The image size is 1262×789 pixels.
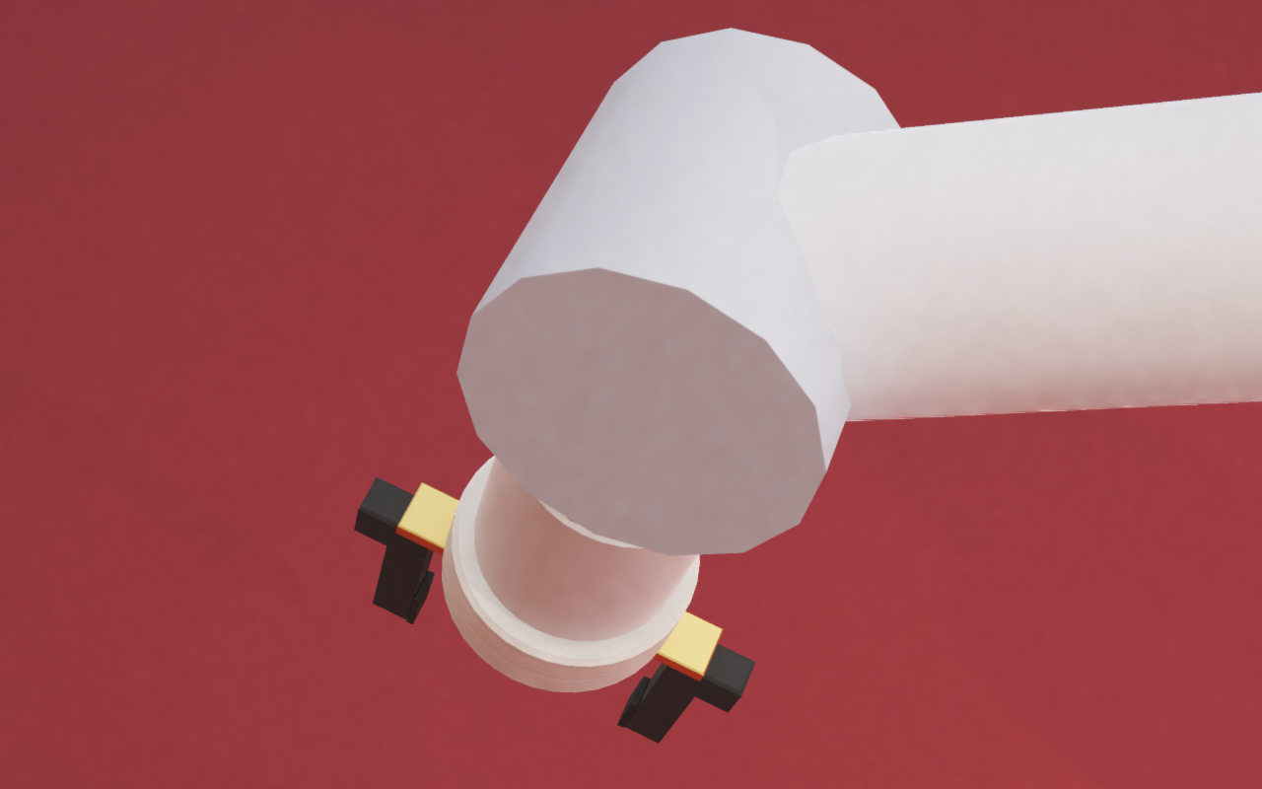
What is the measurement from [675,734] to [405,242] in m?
0.321

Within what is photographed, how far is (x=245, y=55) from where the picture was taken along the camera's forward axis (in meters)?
1.031

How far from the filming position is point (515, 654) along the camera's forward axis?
508mm

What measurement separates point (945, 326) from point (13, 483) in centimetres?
55.8

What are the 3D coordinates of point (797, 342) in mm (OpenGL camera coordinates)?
(32, 10, -348)

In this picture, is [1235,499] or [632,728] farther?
[1235,499]

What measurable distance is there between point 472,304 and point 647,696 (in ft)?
1.148

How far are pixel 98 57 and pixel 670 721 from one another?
2.019 ft

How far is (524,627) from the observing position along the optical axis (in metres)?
0.505

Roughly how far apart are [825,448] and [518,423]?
6.6 cm

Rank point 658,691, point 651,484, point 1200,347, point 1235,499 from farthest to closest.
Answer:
point 1235,499 > point 658,691 > point 651,484 > point 1200,347

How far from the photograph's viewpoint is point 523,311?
357 mm

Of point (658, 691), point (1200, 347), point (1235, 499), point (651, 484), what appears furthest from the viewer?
point (1235, 499)

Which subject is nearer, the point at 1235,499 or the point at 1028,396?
the point at 1028,396

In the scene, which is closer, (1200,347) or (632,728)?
(1200,347)

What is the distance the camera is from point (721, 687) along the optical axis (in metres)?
0.546

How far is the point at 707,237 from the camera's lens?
34.9 cm

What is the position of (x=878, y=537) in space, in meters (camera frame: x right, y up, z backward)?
(0.106, -0.061, -0.786)

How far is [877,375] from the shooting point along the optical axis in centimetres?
36.2

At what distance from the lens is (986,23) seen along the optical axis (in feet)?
3.495

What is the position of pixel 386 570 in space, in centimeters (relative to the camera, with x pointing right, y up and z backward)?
(-7.7, -5.6, -57.8)

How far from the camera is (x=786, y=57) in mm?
392

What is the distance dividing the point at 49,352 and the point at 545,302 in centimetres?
56.6
